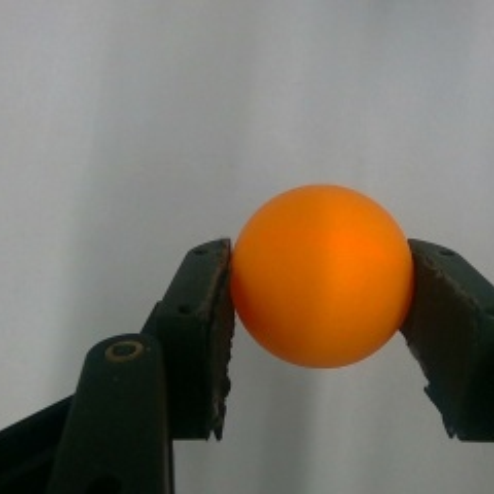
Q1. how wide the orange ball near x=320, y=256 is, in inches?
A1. Maybe 1.3 inches.

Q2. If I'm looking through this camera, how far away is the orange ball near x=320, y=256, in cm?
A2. The orange ball near x=320, y=256 sits about 7.6 centimeters away.

